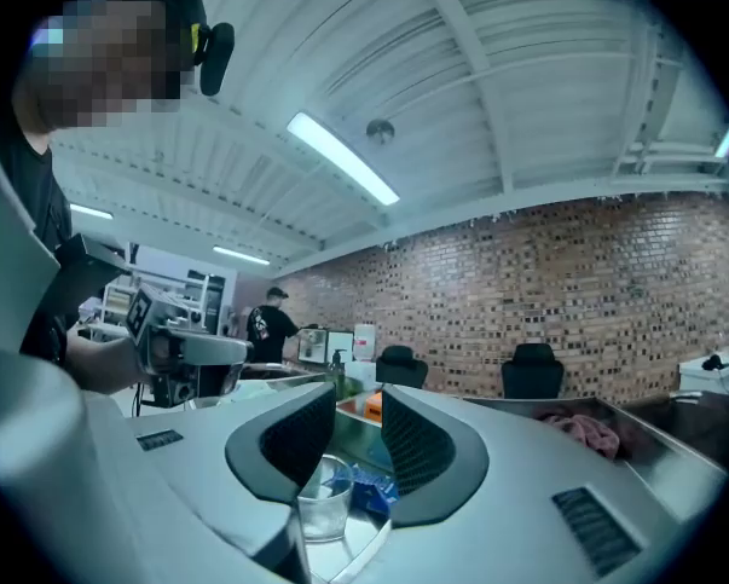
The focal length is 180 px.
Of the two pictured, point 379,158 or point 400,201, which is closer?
point 379,158

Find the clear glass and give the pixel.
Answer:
(323, 498)

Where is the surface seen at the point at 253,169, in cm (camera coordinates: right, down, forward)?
(-193.0, -217.4, 252.6)

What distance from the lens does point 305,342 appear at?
357.0 centimetres

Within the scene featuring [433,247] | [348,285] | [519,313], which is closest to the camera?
[519,313]

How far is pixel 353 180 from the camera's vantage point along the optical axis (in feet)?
9.599

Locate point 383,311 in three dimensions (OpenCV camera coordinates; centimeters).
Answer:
(37.2, 37.3, 348.9)

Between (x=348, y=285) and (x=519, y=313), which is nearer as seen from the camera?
(x=519, y=313)

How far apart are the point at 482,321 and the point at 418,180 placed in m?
2.482

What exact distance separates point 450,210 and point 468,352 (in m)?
2.369

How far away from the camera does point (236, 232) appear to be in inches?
190.80

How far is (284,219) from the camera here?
13.817 ft

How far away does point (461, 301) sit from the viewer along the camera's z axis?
8.544ft

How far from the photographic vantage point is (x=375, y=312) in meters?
3.609

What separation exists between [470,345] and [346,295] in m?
2.789

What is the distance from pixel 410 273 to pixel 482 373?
77.91 inches

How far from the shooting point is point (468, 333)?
243.6 centimetres

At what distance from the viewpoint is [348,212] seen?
3879 millimetres
